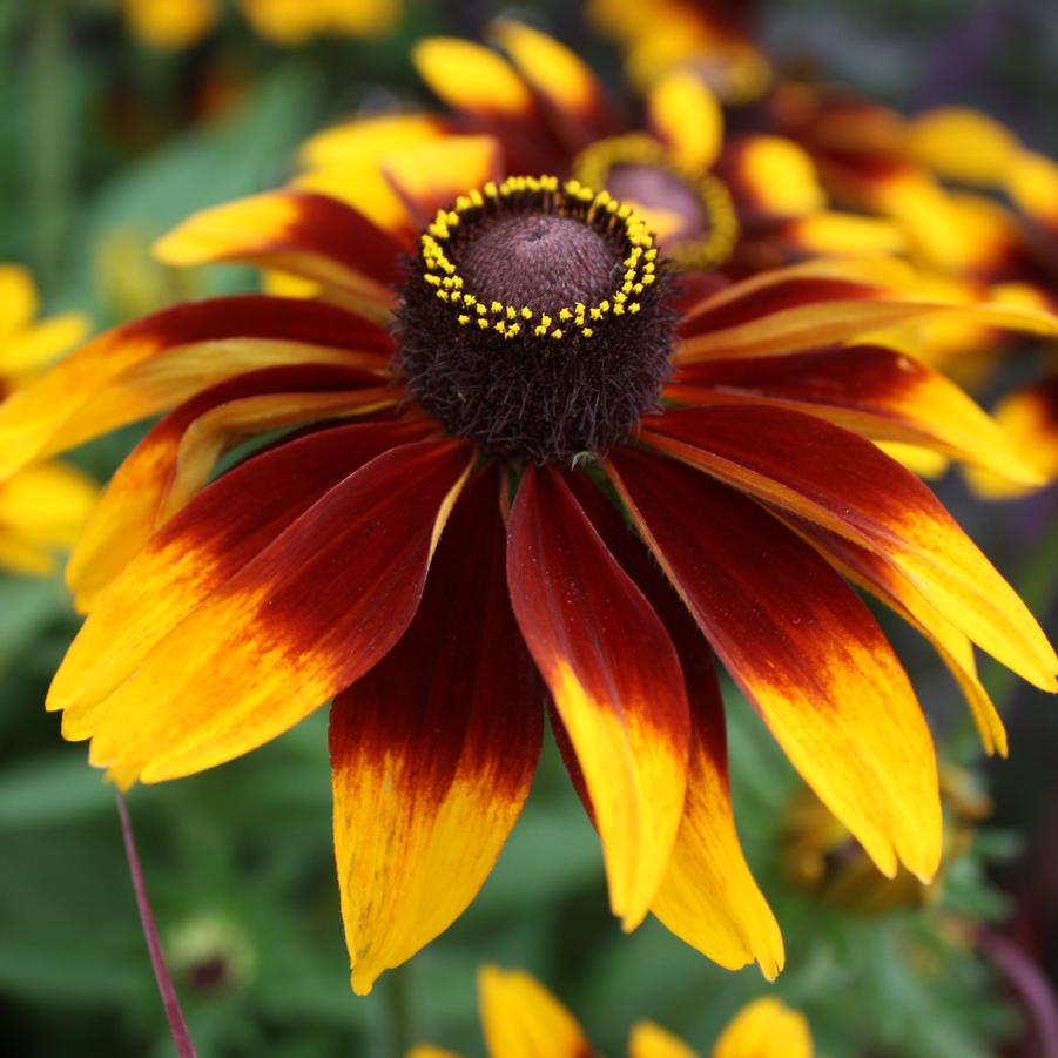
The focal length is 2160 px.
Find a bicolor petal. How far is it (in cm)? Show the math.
Pixel: (436, 749)
Endpoints: (369, 989), (499, 474)
Apparent size = √((499 − 369)² + (989 − 474)²) = 531 px
Physical size ≈ 3.7 cm
Depth = focal length × physical size / apparent size = 2160 × 3.7 / 531 = 15.1 cm
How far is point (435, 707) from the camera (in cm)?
15.3
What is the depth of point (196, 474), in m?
0.161
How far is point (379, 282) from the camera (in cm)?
18.2
